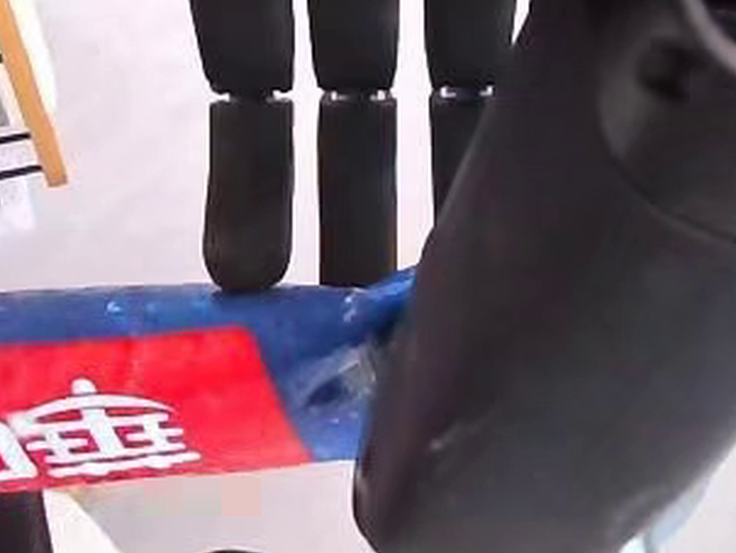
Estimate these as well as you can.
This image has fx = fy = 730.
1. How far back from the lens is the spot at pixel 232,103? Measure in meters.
0.124 meters
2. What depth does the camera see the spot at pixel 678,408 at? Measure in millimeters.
64 millimeters
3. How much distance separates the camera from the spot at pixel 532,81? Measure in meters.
0.058 meters
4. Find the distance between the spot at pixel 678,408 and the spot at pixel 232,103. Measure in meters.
0.088 meters
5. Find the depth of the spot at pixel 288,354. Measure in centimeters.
12.5 centimeters
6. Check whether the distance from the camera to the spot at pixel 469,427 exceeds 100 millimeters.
no
